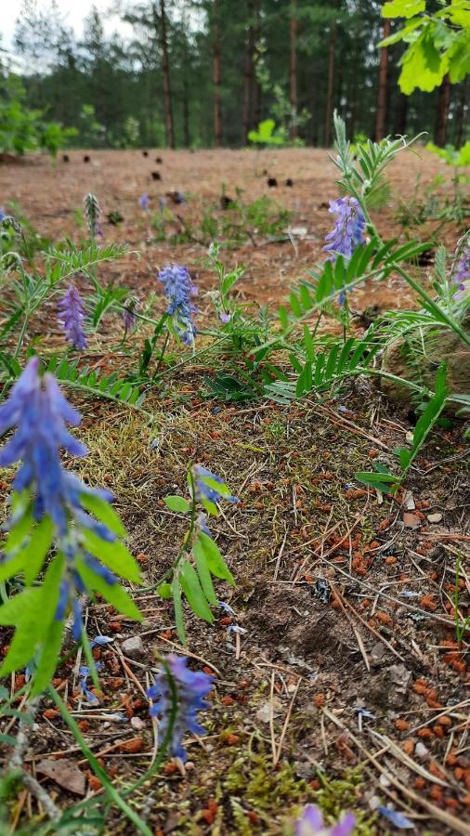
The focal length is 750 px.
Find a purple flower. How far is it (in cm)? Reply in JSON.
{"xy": [179, 700], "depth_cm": 20.5}
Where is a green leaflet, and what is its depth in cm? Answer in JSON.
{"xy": [109, 591], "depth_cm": 18.0}
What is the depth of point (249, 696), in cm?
24.7
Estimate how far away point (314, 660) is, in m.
0.261
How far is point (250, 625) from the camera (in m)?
0.274
